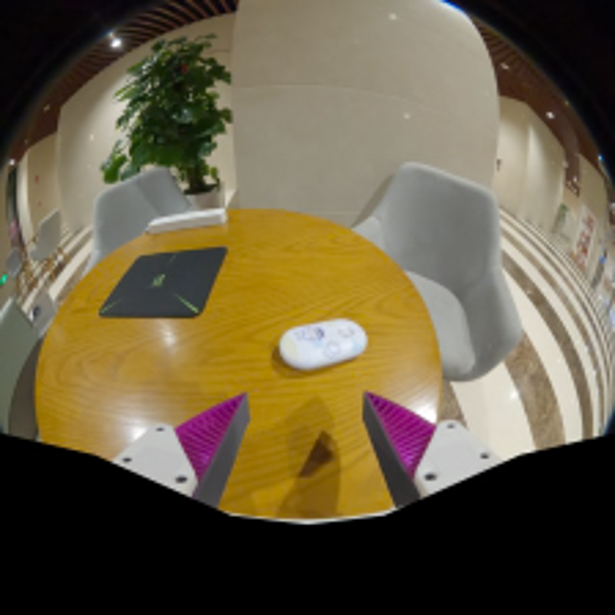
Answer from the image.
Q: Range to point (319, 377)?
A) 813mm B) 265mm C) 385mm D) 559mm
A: B)
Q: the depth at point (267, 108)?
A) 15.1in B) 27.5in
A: B)
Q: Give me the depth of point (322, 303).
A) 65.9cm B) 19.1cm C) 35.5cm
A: C)
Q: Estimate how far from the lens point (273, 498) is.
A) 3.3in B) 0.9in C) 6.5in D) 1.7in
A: C)
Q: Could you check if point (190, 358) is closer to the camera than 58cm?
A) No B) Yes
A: B)
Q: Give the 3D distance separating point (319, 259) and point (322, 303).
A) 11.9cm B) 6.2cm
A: A)
